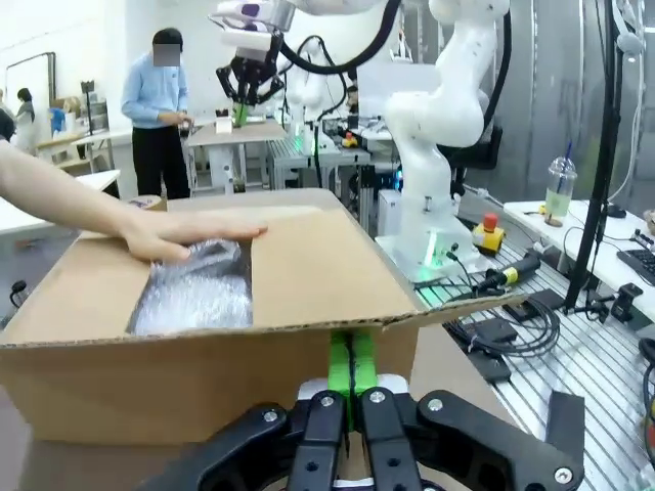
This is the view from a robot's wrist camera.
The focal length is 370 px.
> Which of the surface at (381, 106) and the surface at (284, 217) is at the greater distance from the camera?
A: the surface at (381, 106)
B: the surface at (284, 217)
A: the surface at (381, 106)
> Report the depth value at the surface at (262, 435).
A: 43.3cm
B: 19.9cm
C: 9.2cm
C: 9.2cm
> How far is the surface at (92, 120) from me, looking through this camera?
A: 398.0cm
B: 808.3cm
A: 398.0cm
